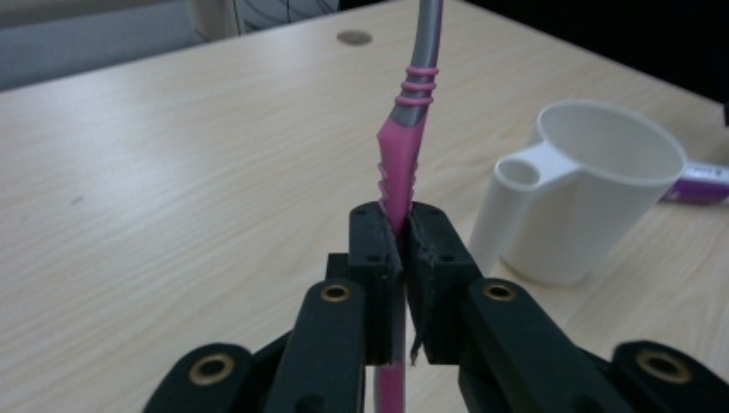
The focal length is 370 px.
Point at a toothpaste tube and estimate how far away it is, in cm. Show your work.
Position in the image: (700, 186)
Edges: (695, 201), (698, 161)
Apparent span = sqrt((698 - 695)^2 + (201 - 161)^2) = 40 px
Real span: about 3.2 cm
Depth = focal length * real span / apparent span = 370 * 3.2 / 40 = 29.6 cm
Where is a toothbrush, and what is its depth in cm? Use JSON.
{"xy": [401, 133], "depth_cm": 8.9}
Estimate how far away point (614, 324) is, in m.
0.233
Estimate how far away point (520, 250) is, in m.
0.236
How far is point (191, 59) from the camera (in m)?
0.433
